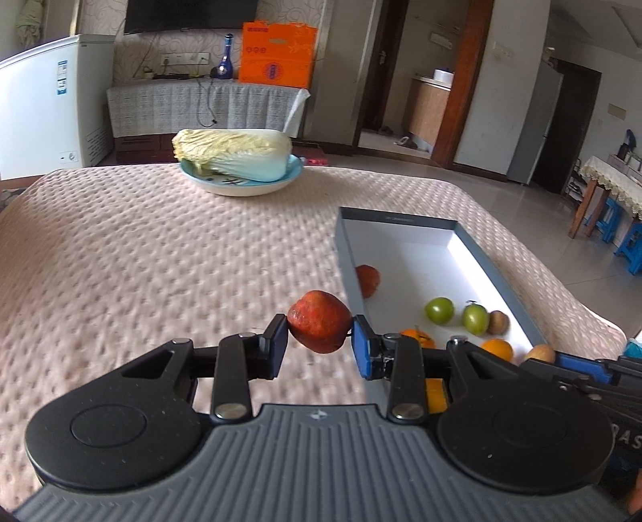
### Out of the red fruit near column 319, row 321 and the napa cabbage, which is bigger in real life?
napa cabbage

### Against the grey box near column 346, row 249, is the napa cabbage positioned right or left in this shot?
left

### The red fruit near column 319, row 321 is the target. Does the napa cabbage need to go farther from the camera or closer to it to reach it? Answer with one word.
closer

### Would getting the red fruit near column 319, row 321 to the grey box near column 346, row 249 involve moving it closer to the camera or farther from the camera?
farther

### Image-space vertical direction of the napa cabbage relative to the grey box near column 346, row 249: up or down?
up

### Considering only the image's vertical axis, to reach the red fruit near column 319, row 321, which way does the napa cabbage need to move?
down

